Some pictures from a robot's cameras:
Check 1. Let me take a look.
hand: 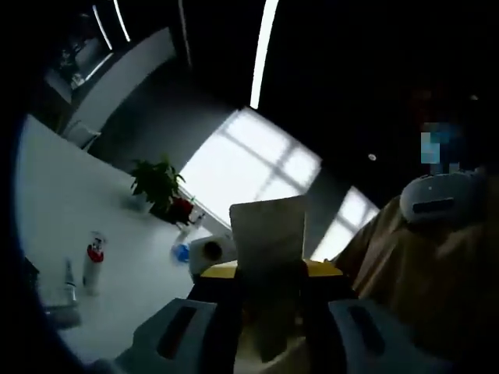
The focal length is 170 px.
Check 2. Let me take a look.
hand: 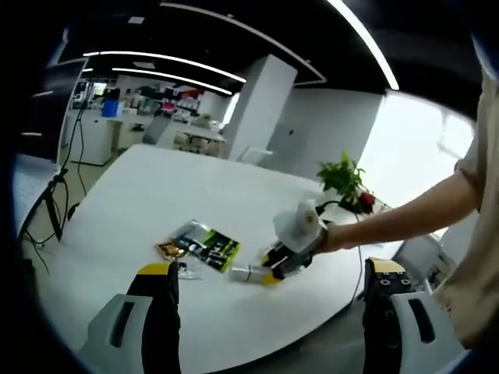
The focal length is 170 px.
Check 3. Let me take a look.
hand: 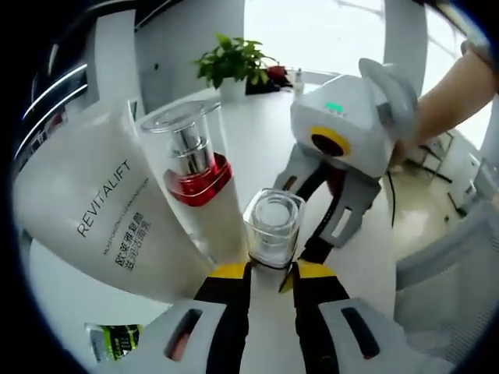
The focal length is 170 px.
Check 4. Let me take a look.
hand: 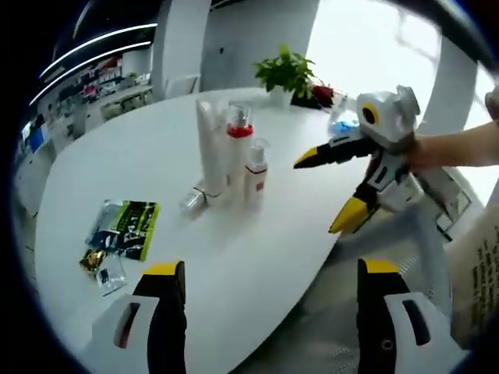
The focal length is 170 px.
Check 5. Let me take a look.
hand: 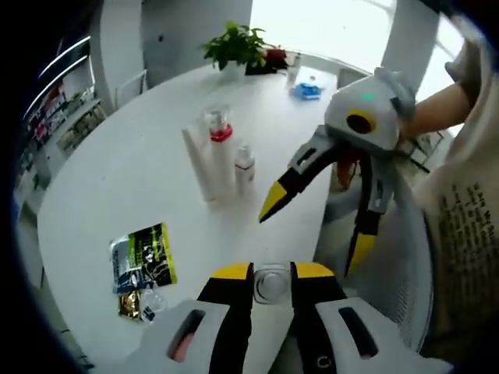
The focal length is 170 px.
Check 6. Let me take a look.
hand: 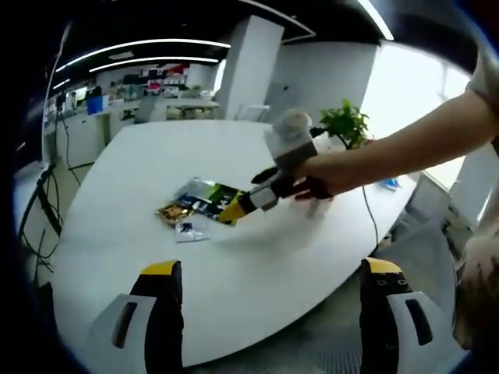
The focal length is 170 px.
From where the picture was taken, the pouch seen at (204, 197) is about 0.3 meters away.
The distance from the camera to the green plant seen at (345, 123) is 0.9 meters.
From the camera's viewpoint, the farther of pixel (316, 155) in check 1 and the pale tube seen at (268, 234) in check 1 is pixel (316, 155) in check 1.
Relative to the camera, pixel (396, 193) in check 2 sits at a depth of 1.8 meters.
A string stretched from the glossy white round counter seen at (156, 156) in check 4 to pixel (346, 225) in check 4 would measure 0.5 meters.
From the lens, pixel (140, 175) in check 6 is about 0.4 meters away.
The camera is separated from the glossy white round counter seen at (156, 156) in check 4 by 0.4 meters.
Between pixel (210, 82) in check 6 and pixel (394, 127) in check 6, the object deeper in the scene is pixel (210, 82) in check 6.
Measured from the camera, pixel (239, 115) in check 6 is 1.2 meters away.
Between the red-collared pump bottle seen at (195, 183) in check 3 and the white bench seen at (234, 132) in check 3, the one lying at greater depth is the white bench.
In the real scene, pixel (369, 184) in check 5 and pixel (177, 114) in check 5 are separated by 0.6 meters, point to point.
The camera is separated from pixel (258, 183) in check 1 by 2.4 meters.
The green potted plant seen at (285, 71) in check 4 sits 0.7 meters from the camera.
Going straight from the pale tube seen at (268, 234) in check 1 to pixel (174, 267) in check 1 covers 0.7 meters.
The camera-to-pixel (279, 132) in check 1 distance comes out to 2.6 meters.
